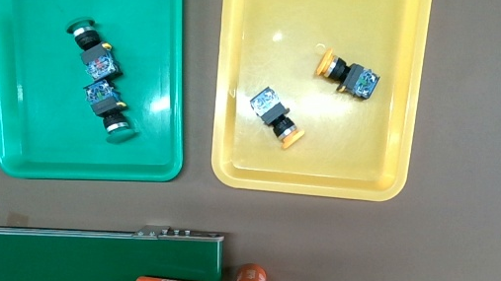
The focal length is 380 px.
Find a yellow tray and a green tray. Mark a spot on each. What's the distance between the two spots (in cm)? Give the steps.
Yellow tray: pixel (291, 8), depth ~ 51.2 cm
Green tray: pixel (49, 133), depth ~ 53.3 cm
Offset across the image ~ 37.6 cm
Depth offset = 53.3 - 51.2 = 2.1 cm
Distance = sqrt(offset across the image**2 + depth offset**2) = sqrt(37.6**2 + 2.1**2) = 37.7 cm
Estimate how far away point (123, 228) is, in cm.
55.3
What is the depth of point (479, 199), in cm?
54.9
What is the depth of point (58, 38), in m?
0.52
